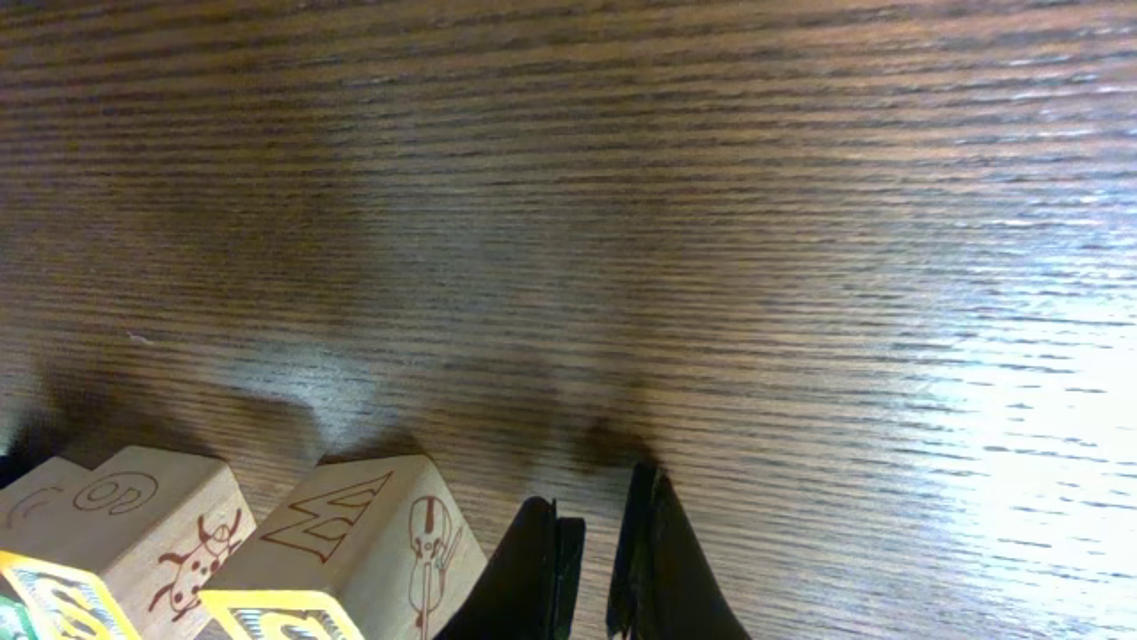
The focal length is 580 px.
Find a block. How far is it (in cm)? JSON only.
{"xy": [357, 568], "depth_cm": 9.0}
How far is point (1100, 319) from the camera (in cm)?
6.6
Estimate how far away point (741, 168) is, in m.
0.07
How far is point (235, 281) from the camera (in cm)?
10.2
